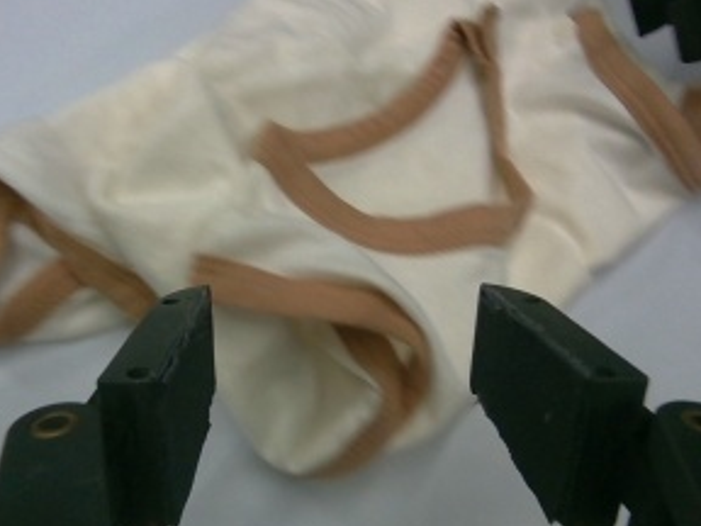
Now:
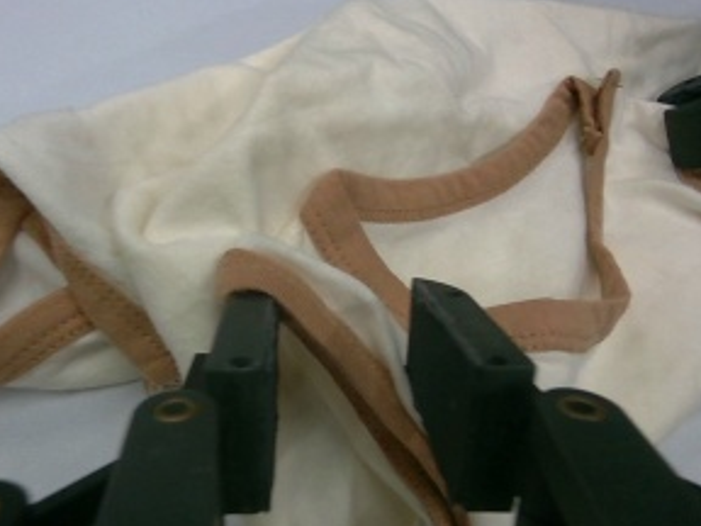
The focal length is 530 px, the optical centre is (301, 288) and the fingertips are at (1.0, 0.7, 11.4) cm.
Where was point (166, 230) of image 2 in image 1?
[132, 199]
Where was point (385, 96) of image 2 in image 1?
[290, 64]
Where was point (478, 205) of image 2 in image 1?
[395, 140]
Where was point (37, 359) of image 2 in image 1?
[45, 315]
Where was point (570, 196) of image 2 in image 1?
[473, 118]
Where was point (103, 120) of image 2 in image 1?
[66, 123]
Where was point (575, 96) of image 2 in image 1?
[461, 34]
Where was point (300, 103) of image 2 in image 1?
[220, 82]
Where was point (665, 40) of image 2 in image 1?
out of view
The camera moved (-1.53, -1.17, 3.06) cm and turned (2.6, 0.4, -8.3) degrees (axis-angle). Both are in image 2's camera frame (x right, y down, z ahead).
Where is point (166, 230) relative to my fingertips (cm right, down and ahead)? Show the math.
In image 1: (132, 199)
Lens distortion: small
With the camera's turn undone = (132, 199) rotated by (-2.6, -0.4, 8.3) degrees = (142, 200)
Parallax in y = 200 - 230 = -30 px
Pixels from centre = 200 - 288 = -88 px
Depth = (focal length × move down - pixels from centre × move ahead) / parallax = (530 × (-1.17) - (-88) × 3.06) / (-30) = (-620.1 - (-269.28)) / (-30) = -350.82 / (-30) = 11.7 cm
Right of the camera = (x - centre x) × depth / focal length = (166 - 301) × 11.7 / 530 = -3.0 cm
Down from the camera = (y - centre y) × depth / focal length = (230 - 288) × 11.7 / 530 = -1.3 cm
From the fingertips = (right, down, depth) - fingertips = (-3.0, -1.3, 11.7) - (1.0, 0.7, 11.4) = (-4.0, -2.0, 0.3) cm
Between the fingers? no
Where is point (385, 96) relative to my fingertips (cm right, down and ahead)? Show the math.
In image 1: (290, 64)
Lens distortion: small
With the camera's turn undone = (290, 64) rotated by (-2.6, -0.4, 8.3) degrees = (317, 92)
Parallax in x = 317 - 385 = -68 px
Pixels from centre = 317 - 301 = 16 px
Depth = (focal length × move right - pixels from centre × move ahead) / parallax = (530 × (-1.53) - 16 × 3.06) / (-68) = (-810.9 - 48.96) / (-68) = -859.86 / (-68) = 12.6 cm
Right of the camera = (x - centre x) × depth / focal length = (385 - 301) × 12.6 / 530 = 2.0 cm
Down from the camera = (y - centre y) × depth / focal length = (96 - 288) × 12.6 / 530 = -4.6 cm
From the fingertips = (right, down, depth) - fingertips = (2.0, -4.6, 12.6) - (1.0, 0.7, 11.4) = (1.0, -5.3, 1.2) cm
Between the fingers? no
